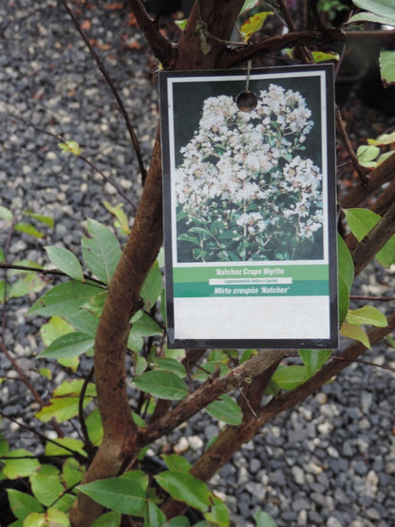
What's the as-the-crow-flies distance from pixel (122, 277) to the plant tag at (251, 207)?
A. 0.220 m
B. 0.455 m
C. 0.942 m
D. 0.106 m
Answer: D. 0.106 m
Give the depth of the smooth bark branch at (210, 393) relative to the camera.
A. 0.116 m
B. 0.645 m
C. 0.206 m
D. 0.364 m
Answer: B. 0.645 m
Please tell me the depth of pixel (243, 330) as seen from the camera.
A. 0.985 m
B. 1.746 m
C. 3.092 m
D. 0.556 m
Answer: D. 0.556 m
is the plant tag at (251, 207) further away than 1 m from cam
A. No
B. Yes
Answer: A. No
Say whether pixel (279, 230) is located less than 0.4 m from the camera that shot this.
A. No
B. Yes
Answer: A. No
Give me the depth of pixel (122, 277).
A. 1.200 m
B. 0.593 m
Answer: B. 0.593 m
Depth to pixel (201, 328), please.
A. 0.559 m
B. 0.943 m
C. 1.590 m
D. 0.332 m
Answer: A. 0.559 m
